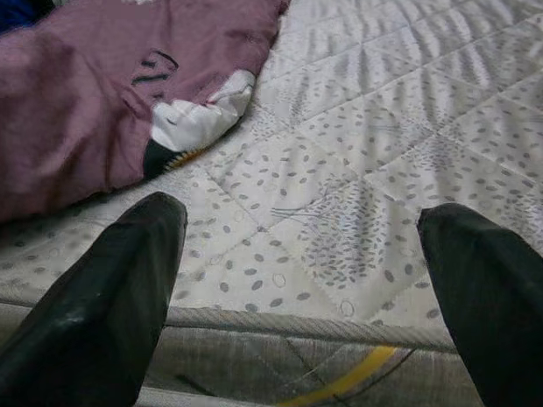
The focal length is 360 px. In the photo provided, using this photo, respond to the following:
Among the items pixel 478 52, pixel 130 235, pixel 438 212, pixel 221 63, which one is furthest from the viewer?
pixel 478 52

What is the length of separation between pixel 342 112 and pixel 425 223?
0.969ft

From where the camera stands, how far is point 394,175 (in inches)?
12.10

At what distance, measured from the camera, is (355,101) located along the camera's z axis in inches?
15.34

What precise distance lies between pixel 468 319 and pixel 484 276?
0.043 ft

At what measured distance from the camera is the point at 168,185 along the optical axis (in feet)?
1.033

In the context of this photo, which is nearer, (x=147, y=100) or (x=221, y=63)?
(x=147, y=100)

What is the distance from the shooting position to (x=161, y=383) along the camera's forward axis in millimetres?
246

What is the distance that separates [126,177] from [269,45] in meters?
0.284

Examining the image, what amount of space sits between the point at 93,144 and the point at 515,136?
0.374m

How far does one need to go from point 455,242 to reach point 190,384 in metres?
0.217

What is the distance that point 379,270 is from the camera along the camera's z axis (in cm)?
24.2

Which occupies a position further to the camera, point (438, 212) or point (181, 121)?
point (181, 121)

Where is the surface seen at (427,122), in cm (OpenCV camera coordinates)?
(15.8, -8.2, 35.6)

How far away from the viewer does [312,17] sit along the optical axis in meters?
0.563

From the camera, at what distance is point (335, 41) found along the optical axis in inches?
19.50

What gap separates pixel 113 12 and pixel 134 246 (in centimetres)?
64.4

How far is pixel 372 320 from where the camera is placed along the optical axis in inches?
8.60

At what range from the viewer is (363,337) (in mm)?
213

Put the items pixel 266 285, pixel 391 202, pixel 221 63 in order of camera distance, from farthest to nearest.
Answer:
pixel 221 63
pixel 391 202
pixel 266 285

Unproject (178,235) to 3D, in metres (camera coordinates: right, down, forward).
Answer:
(-0.025, 0.009, 0.094)

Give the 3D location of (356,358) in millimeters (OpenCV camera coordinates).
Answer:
(50, 91, 211)

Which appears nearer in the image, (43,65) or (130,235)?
(130,235)
